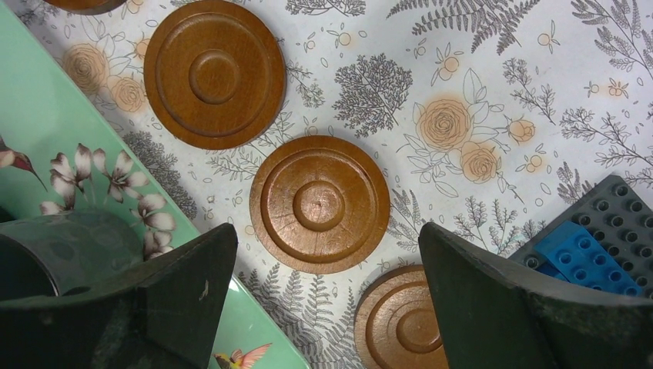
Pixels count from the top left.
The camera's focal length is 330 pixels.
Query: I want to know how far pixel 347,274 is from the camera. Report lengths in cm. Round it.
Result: About 28 cm.
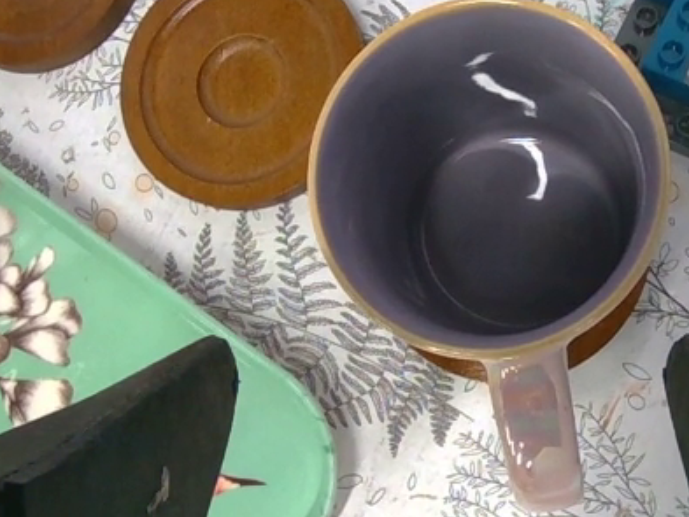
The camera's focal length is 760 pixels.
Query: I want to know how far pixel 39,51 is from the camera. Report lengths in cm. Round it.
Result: About 36 cm.
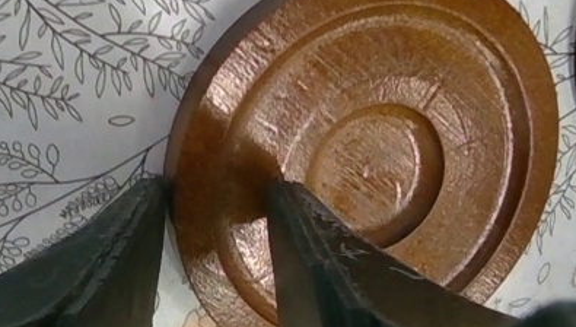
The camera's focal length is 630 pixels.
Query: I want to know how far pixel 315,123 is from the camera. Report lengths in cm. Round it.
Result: About 15 cm.
